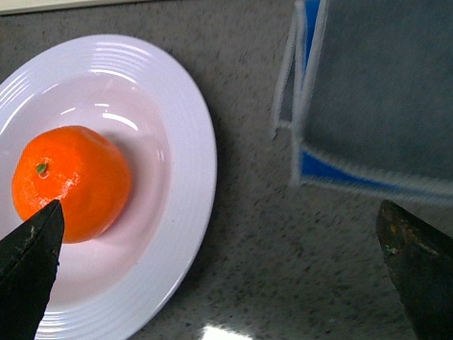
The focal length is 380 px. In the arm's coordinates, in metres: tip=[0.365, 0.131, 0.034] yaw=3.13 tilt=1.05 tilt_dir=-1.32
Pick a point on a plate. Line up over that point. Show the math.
Plate: pixel (185, 150)
Spot straight below the gripper: (294, 268)
Gap right in the image ≈ -0.051 m
Gap up in the image ≈ 0.065 m
Image right, in the arm's axes = (cos(yaw), sin(yaw)) = (cos(3.13), sin(3.13)) = (-1.000, 0.012)
Image up, in the arm's axes = (-sin(yaw), cos(yaw)) = (-0.012, -1.000)
Move = gap right × image right + gap up × image up = -0.051 × (-1.000, 0.012) + 0.065 × (-0.012, -1.000) = (0.050, -0.066) m
Goal = tip + move = (0.365, 0.131) + (0.050, -0.066) = (0.415, 0.065) m
Length of the move = √(0.050² + (-0.066)²) = 0.083 m
Lined up already (within 0.02 m)? 0.083 ≥ 0.02, so no
